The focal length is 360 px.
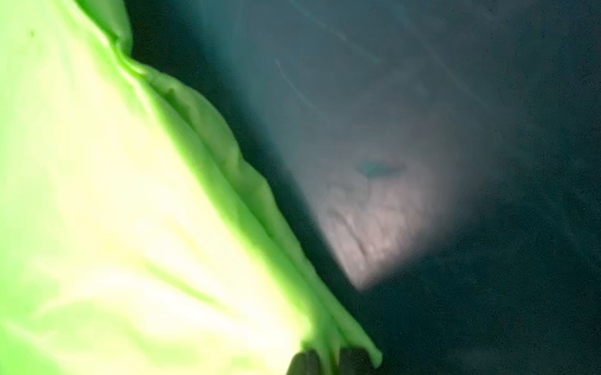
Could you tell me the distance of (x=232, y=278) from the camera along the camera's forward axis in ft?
0.317

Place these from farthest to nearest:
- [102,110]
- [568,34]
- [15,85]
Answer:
[15,85]
[102,110]
[568,34]

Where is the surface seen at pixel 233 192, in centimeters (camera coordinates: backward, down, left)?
(-9.2, 0.1, 1.7)

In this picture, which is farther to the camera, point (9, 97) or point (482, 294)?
point (9, 97)

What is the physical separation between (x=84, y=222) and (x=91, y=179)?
1.7 cm

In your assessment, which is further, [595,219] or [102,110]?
[102,110]

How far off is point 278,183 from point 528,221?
0.055 meters

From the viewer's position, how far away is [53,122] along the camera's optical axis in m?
0.111

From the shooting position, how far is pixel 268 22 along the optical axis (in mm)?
79

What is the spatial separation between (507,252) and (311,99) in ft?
0.161

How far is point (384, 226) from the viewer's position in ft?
0.264

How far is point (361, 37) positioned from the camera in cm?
7.0

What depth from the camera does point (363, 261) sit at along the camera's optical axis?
0.086 m

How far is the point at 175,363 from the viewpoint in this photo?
0.117 m

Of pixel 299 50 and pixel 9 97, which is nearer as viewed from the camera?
pixel 299 50

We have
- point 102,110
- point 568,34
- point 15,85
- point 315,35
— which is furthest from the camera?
point 15,85

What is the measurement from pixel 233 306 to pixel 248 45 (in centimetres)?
6.3

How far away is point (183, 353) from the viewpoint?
0.373 ft

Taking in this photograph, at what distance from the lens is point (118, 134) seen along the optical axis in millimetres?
97

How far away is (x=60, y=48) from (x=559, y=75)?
115 mm

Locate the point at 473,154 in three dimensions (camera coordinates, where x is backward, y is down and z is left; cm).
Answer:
(-6.6, -0.6, -3.2)

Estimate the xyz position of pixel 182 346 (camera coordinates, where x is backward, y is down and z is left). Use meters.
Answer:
(-0.113, 0.045, 0.036)

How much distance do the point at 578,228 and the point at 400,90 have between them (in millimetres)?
38
